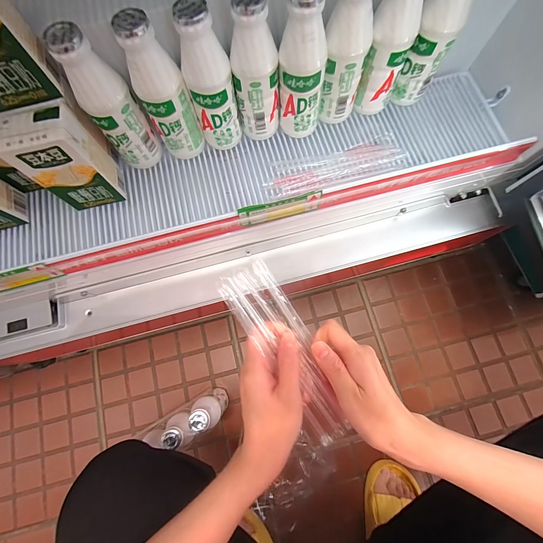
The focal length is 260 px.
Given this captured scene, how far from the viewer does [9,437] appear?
1.740ft

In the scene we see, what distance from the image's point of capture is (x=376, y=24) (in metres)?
0.267

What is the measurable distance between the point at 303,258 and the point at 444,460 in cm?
32.2

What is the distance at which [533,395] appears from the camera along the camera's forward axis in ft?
1.776

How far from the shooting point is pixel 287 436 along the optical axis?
0.204 metres

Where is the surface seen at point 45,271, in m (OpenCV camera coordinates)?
(-0.262, 0.000, 0.302)

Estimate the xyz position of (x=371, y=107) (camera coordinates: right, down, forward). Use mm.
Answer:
(132, -216, 344)

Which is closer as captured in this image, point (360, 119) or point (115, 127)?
point (115, 127)

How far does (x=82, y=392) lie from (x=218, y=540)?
1.644ft

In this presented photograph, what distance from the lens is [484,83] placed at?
0.378m

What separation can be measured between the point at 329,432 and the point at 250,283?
15.3 centimetres

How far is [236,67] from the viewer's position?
0.268m

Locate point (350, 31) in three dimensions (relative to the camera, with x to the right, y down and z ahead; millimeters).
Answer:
(77, -232, 252)

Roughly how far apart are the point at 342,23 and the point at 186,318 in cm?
54.2

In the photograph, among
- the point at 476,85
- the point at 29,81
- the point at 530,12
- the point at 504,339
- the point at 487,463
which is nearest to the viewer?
the point at 487,463

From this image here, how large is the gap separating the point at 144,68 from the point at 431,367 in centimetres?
67.6

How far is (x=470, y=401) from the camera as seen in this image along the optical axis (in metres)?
0.538

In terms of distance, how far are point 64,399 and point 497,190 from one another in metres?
0.887

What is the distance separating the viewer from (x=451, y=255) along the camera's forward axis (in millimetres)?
609

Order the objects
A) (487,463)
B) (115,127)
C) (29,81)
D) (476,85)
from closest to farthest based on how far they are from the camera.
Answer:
(487,463) < (29,81) < (115,127) < (476,85)

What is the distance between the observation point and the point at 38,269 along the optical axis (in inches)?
11.63

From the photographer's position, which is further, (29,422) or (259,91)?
(29,422)
